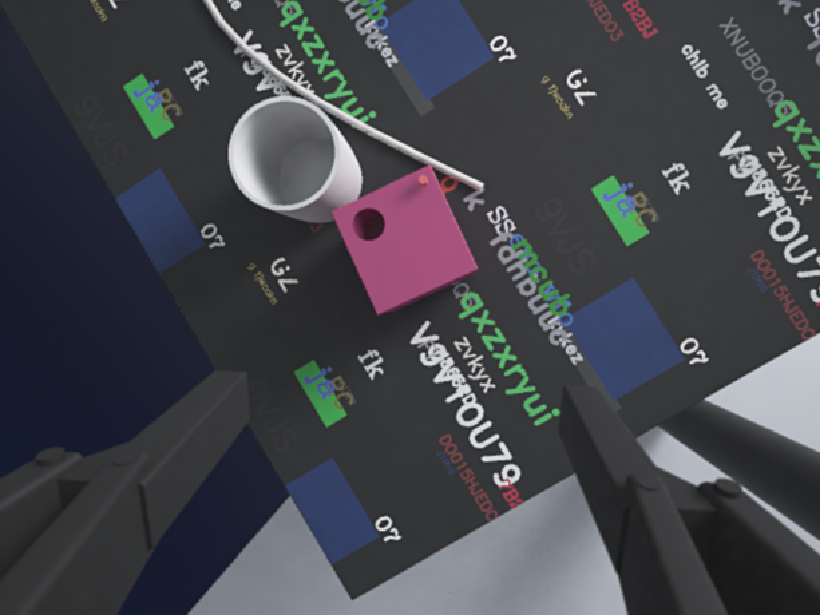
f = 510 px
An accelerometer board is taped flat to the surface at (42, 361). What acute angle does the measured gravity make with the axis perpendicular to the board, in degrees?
90
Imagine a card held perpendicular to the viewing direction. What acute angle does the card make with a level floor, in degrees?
7
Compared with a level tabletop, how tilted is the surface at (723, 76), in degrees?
0
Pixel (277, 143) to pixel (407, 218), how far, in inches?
5
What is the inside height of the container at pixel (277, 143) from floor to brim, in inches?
3
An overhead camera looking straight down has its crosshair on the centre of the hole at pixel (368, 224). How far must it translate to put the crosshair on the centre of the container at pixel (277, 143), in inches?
3
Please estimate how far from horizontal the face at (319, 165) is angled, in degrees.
0
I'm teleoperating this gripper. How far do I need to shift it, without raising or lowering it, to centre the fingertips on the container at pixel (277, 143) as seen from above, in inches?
6
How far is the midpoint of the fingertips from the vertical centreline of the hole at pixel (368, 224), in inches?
3
